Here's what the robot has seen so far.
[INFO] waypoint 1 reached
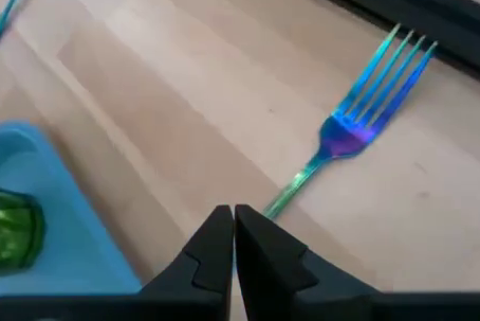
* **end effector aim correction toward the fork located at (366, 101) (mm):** 71 right, 25 up
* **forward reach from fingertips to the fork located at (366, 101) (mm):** 78
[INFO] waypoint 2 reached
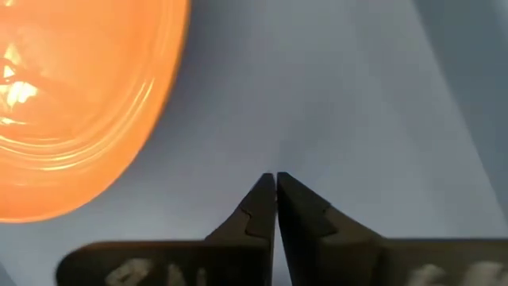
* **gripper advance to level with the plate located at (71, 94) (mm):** 44
